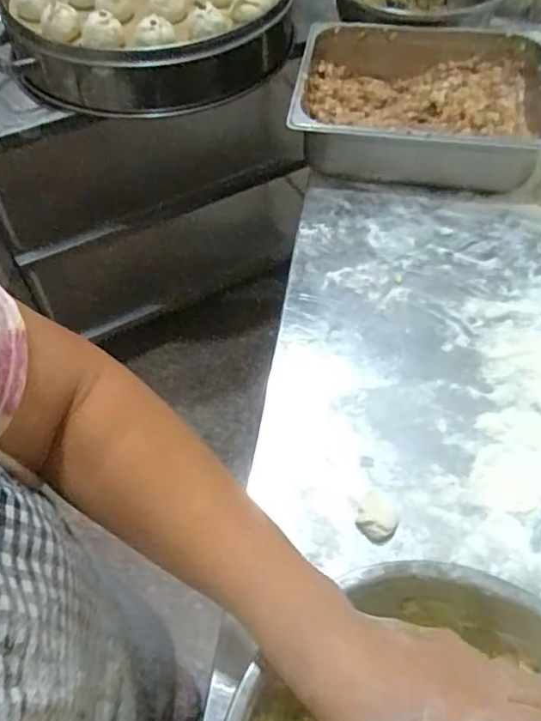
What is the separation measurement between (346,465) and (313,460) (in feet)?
0.097

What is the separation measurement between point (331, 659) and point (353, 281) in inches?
16.61

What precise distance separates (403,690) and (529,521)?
10.40 inches

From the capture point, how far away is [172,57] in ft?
2.601

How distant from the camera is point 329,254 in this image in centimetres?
68.1

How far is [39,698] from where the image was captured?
244mm

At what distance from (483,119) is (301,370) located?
15.78 inches

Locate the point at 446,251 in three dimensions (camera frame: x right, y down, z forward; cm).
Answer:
(20.3, -12.9, 67.5)

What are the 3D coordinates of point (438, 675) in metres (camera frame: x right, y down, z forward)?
(0.081, 0.151, 0.309)

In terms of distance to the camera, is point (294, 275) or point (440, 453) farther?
point (294, 275)

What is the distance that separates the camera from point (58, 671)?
26.6 centimetres

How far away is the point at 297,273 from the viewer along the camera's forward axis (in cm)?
66.2

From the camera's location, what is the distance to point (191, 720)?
109.4cm

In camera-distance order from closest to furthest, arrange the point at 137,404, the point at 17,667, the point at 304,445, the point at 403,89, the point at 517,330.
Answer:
the point at 17,667, the point at 137,404, the point at 304,445, the point at 517,330, the point at 403,89

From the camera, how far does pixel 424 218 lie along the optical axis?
0.701m

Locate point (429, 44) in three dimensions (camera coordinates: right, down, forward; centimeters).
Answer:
(21.9, -43.5, 76.8)

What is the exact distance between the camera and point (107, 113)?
867mm

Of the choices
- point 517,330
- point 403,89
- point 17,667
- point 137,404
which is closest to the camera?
point 17,667

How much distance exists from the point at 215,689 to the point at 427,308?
40.7cm

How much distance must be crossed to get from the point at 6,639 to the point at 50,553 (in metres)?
0.052

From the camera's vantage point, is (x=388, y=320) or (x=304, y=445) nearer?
(x=304, y=445)

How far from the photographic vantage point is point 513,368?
593mm

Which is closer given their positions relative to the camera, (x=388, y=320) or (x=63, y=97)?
(x=388, y=320)
